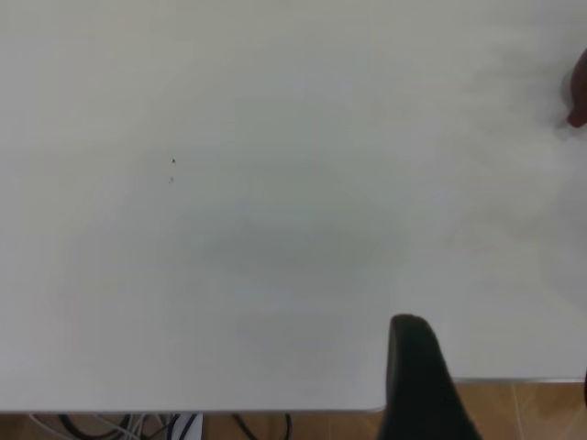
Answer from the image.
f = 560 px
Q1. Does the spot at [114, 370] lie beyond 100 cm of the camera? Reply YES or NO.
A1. NO

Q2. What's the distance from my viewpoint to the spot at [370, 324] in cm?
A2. Depth: 48.7 cm.

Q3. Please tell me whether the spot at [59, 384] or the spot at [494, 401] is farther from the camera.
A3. The spot at [494, 401], it's more distant.

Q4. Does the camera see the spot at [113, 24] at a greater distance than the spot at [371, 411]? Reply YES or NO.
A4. YES

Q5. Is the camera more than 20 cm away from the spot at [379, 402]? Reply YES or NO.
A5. YES

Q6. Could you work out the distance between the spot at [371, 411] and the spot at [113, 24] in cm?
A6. About 49.7 cm, straight-line.

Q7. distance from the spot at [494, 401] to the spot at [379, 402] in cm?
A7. Somewhere around 122.2 cm.

